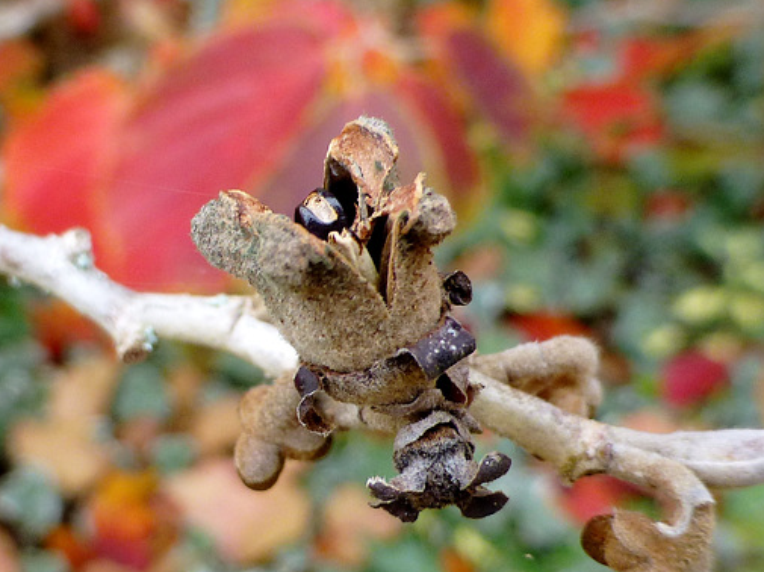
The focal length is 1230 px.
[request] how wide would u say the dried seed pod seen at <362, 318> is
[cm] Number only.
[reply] 1.5
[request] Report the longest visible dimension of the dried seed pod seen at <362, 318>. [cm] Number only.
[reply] 2.1
